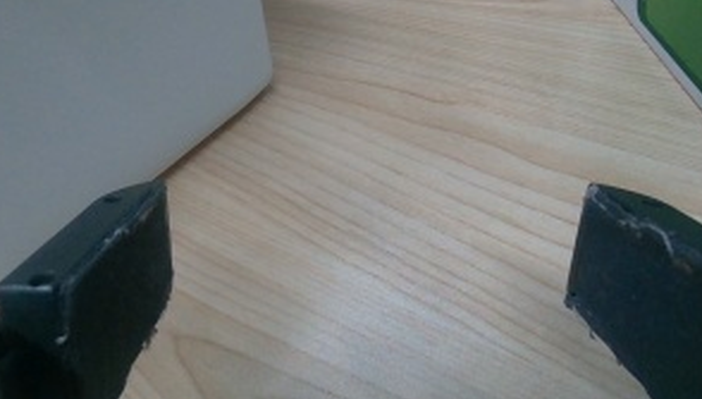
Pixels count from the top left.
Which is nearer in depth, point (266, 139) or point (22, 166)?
point (22, 166)

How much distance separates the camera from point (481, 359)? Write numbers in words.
thirteen centimetres

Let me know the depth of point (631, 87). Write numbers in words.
twenty centimetres

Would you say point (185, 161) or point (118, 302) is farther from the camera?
point (185, 161)

